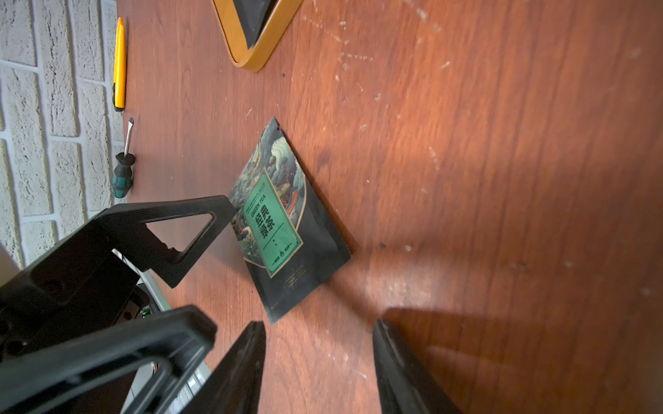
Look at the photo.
[INFO] lateral correction for the green tea bag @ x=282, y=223: 2.2 centimetres left
[INFO] the green tea bag ahead of fingertips along the tool axis: 5.1 centimetres
